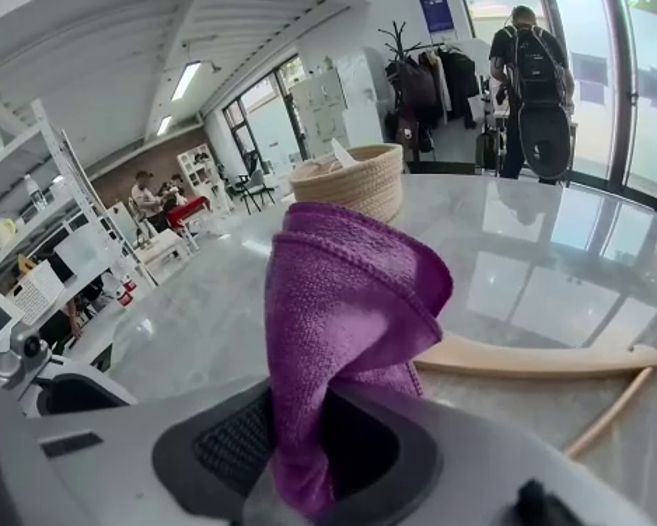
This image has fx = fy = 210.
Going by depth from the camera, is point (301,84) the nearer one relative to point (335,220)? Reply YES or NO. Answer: NO.
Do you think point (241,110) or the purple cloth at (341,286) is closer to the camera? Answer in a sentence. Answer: Of point (241,110) and the purple cloth at (341,286), the lower depth value goes to the purple cloth at (341,286).
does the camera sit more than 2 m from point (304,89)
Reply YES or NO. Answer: YES.
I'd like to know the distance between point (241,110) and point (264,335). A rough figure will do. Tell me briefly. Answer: Point (241,110) and point (264,335) are 6.0 m apart.
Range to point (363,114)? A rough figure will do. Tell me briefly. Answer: Looking through the camera, point (363,114) is about 2.3 m away.
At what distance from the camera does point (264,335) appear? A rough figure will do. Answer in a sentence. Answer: From the viewpoint of this photo, point (264,335) is 0.2 m away.
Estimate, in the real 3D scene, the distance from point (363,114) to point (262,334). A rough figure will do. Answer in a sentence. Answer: Measured in 3D, the distance from point (363,114) to point (262,334) is 2.9 m.
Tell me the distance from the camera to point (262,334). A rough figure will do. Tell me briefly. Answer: Point (262,334) appears at a camera distance of 0.2 m.
